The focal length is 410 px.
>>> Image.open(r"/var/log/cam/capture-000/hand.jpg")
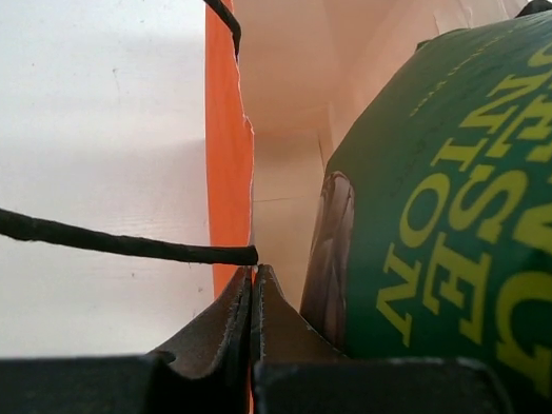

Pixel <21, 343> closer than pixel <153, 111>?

Yes

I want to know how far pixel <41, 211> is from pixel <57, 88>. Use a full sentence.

The vector from pixel <41, 211> to pixel <57, 88> has a length of 0.121 m.

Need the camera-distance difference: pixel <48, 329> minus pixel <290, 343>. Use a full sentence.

Pixel <48, 329> is farther from the camera than pixel <290, 343> by 0.265 m.

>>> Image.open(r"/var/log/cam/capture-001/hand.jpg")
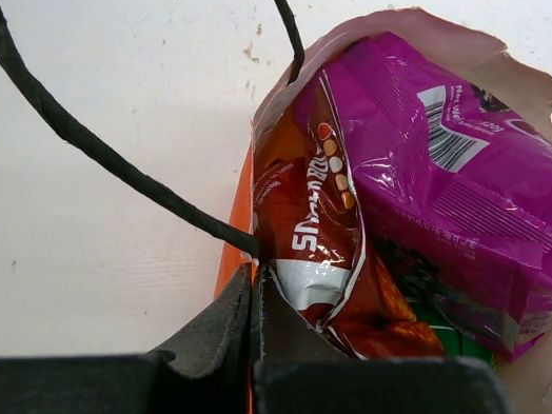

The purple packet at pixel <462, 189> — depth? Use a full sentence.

The depth of the purple packet at pixel <462, 189> is 0.151 m.

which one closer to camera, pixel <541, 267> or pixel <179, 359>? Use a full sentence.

Of pixel <541, 267> and pixel <179, 359>, the lower depth value goes to pixel <179, 359>.

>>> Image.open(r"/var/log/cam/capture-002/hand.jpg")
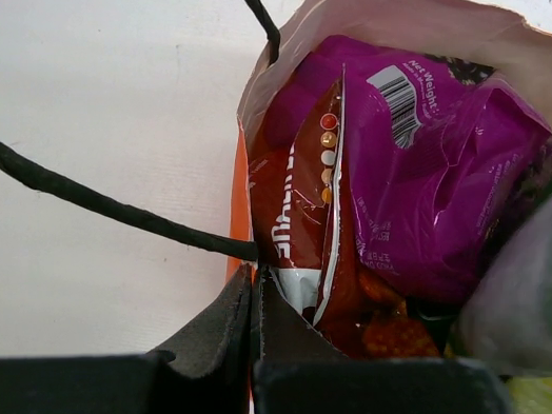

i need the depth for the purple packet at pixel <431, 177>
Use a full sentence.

Measured from the camera, the purple packet at pixel <431, 177> is 0.149 m away.

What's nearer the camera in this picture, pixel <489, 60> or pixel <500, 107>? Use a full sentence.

Between pixel <489, 60> and pixel <500, 107>, the one more in the foreground is pixel <500, 107>.

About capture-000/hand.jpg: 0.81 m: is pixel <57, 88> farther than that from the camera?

No

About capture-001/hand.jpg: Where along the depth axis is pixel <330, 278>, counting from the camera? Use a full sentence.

The photo places pixel <330, 278> at a depth of 0.127 m.

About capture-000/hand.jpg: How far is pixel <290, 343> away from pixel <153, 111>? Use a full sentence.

Measured point to point, pixel <290, 343> and pixel <153, 111> are 0.360 m apart.

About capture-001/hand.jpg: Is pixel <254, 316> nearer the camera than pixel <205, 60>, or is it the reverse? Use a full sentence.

Of pixel <254, 316> and pixel <205, 60>, the shallower in depth is pixel <254, 316>.

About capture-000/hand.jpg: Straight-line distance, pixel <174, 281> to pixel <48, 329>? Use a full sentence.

Pixel <174, 281> and pixel <48, 329> are 0.110 m apart.

